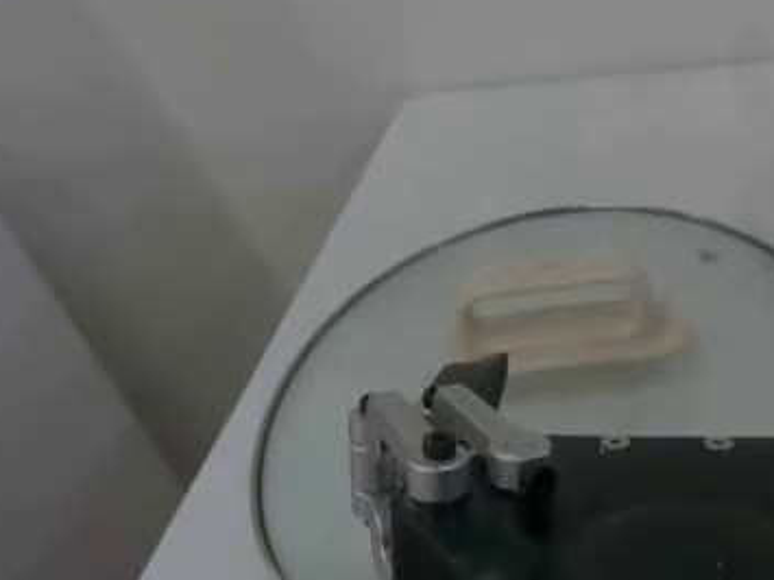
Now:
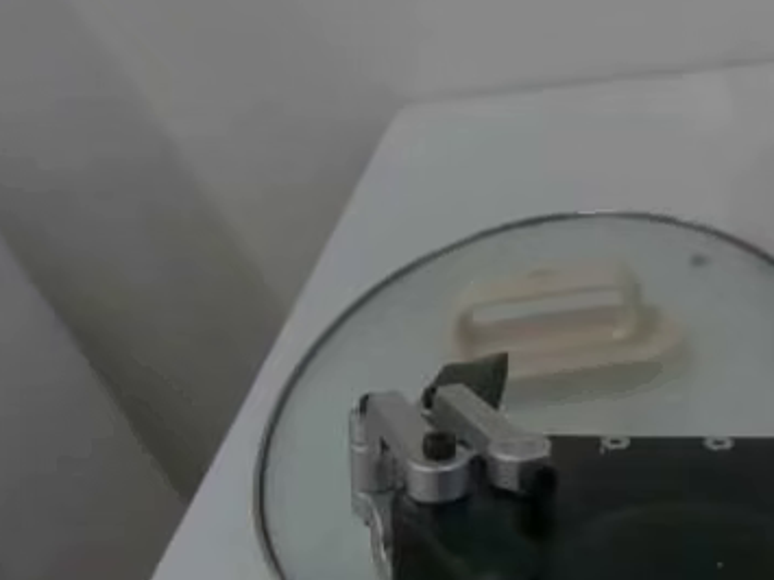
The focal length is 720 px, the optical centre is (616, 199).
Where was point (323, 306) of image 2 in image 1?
[325, 297]
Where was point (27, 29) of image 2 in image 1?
[33, 14]
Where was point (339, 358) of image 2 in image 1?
[340, 351]
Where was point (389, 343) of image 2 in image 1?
[391, 336]
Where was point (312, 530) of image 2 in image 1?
[309, 526]
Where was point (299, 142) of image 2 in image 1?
[305, 133]
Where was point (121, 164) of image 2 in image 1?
[125, 152]
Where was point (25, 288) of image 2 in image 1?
[27, 275]
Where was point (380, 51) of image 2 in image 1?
[387, 41]
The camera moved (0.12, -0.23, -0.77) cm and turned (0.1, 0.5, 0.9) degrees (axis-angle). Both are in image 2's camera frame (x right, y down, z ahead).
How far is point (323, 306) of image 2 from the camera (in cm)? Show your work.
Match in image 1: (325, 297)
Lens distortion: small
With the camera's turn undone = (325, 297) rotated by (-0.1, -0.5, -0.9) degrees = (319, 303)
Parallax in x = 319 − 323 = -4 px, too small to triangulate
Depth ≈ 42.3 cm
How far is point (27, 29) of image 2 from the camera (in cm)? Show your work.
Match in image 1: (33, 14)
Lens distortion: too large to triangulate
Depth ≈ 60.2 cm
